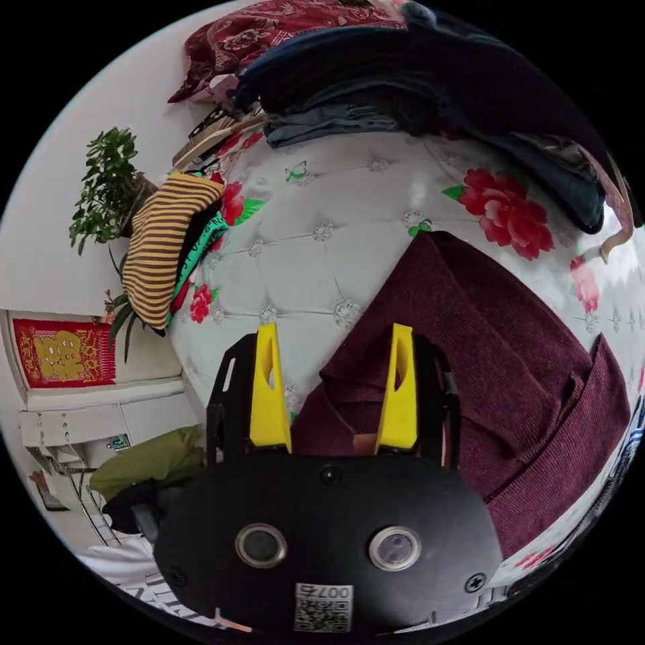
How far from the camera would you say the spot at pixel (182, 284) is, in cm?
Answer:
35.6 cm
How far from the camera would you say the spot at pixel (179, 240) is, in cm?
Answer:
28.5 cm
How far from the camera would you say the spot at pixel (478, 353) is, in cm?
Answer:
16.3 cm
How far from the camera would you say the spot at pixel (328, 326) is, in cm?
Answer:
25.0 cm
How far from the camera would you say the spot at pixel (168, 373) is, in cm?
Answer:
177.3 cm
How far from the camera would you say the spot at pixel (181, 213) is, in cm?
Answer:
26.2 cm
